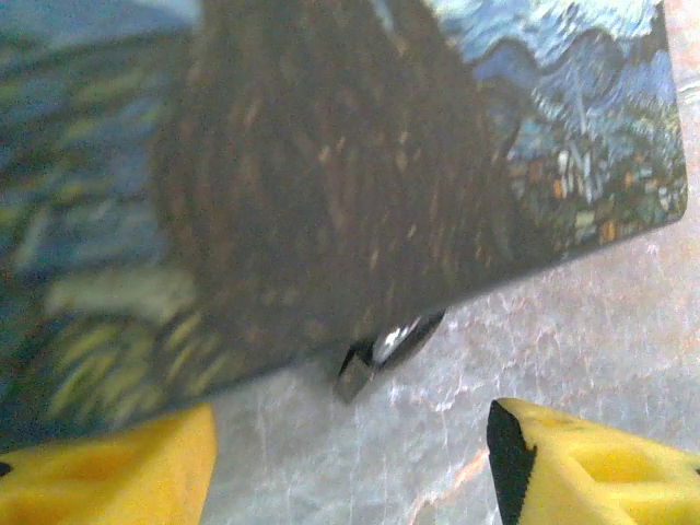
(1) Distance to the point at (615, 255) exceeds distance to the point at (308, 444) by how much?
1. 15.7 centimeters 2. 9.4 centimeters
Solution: 1. 15.7 centimeters
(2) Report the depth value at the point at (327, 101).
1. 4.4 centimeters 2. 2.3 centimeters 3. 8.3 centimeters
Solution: 1. 4.4 centimeters
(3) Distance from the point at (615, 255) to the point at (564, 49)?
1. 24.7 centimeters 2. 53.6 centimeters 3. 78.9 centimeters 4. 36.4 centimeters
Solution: 1. 24.7 centimeters
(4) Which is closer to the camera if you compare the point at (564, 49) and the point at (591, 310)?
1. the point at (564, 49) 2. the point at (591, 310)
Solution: 1. the point at (564, 49)
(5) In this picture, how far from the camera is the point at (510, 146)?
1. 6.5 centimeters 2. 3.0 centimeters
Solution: 1. 6.5 centimeters
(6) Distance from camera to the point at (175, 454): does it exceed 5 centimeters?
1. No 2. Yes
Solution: 2. Yes
